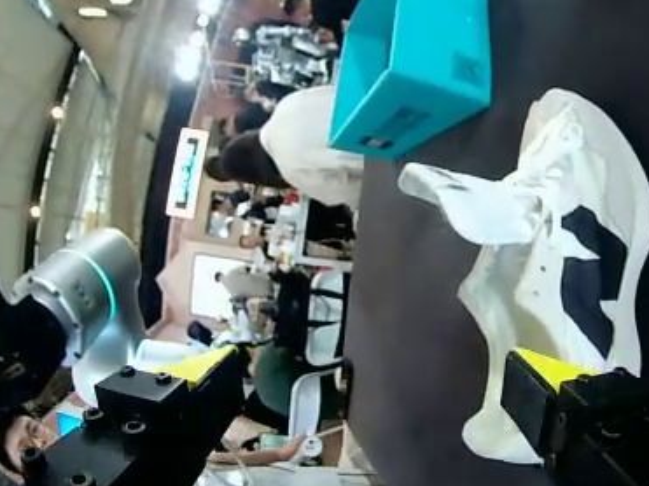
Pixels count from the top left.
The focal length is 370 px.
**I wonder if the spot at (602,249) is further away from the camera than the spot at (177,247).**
no

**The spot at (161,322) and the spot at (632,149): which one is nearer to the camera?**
spot at (632,149)

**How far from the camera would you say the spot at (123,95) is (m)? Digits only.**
5.40

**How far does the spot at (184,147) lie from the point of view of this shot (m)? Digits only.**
6.09

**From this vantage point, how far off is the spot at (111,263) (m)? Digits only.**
0.37

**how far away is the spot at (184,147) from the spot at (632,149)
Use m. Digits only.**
6.70

